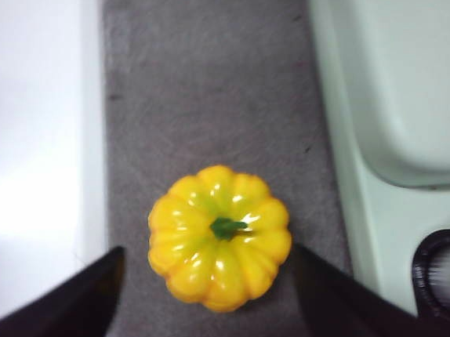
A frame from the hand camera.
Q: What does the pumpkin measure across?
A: The pumpkin: about 75 millimetres.
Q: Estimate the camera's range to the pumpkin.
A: The pumpkin sits about 182 millimetres away.
